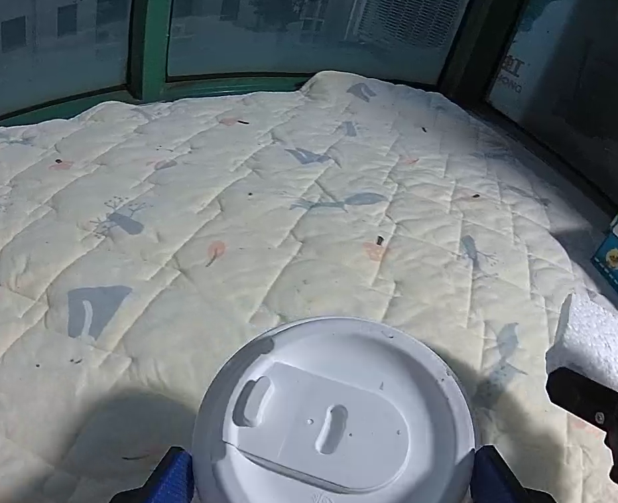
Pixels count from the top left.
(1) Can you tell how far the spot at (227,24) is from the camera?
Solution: 536 mm
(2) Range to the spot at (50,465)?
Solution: 154 mm
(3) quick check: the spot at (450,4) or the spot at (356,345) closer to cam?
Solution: the spot at (356,345)
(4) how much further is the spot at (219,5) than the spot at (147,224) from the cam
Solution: 202 mm
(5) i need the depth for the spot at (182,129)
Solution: 446 mm
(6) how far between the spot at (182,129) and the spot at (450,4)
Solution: 589 mm
